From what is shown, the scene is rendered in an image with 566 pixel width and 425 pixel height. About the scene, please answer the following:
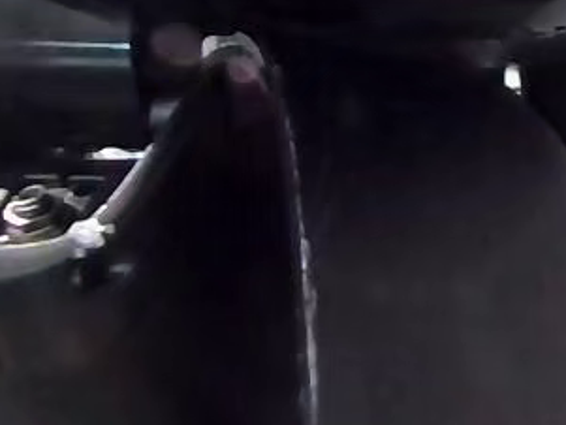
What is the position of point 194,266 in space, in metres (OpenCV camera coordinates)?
(-0.009, 0.006, 0.063)

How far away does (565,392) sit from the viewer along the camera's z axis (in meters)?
0.069

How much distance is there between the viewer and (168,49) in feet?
0.205

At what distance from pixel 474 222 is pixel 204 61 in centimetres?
4.2

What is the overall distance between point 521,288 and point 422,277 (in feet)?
0.046

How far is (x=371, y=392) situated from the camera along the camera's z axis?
0.068 m

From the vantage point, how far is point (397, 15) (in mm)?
64

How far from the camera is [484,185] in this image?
3.16 inches

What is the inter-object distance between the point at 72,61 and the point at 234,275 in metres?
0.029

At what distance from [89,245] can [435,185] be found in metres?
0.047

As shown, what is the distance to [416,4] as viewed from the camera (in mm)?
61

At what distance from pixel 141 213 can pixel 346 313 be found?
0.094 ft

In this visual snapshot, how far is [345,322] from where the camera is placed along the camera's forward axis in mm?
71

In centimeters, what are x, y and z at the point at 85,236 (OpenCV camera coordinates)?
(-1.7, 0.2, 5.4)

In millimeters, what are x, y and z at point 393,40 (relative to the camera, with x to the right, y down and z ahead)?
(15, -23, 73)

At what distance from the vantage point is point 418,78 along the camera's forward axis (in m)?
0.086

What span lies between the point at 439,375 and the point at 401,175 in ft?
0.089

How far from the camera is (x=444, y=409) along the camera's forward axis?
0.220ft
